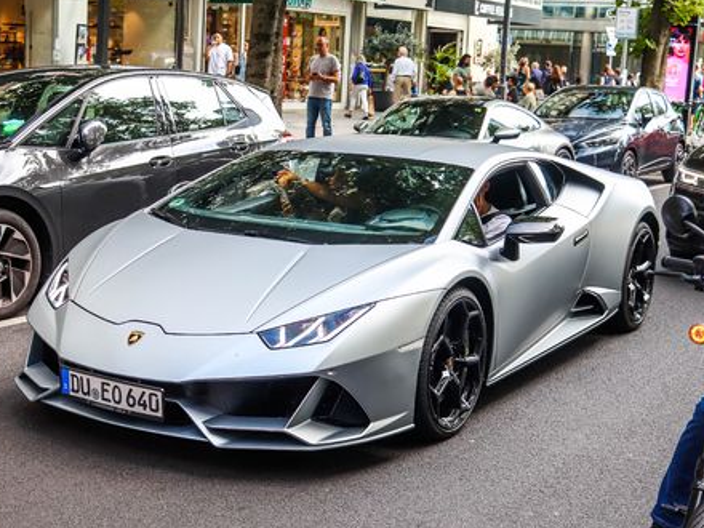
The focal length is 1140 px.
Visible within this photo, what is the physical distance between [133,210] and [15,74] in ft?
4.33

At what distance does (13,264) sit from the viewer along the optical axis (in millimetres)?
7135

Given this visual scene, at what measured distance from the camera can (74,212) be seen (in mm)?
7498

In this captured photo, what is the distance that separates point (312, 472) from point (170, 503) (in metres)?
0.66

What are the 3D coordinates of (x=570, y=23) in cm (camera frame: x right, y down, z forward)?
(1067, -1177, 5644)

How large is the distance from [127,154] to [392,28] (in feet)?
96.2

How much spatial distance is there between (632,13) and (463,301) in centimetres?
2157

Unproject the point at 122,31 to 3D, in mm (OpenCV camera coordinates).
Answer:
(-5191, -5264, 25668)

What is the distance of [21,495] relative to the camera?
4.18 metres

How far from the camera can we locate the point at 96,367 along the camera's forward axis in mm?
4448

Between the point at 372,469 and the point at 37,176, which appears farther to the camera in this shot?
the point at 37,176

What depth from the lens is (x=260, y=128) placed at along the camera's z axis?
9219 millimetres

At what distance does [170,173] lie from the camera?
8202 mm

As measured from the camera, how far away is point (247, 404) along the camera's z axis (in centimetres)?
439

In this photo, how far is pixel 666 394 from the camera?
6.08 metres

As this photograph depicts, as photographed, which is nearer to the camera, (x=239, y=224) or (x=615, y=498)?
(x=615, y=498)

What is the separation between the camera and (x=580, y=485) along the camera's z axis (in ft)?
15.2

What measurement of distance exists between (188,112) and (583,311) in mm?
3575

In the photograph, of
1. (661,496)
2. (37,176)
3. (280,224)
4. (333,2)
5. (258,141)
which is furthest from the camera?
(333,2)

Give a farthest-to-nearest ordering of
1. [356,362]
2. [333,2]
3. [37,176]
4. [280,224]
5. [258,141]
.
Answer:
[333,2], [258,141], [37,176], [280,224], [356,362]

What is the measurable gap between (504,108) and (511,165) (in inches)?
283

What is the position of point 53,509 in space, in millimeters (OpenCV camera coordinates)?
(-1078, 887, 4060)

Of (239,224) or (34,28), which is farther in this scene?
(34,28)
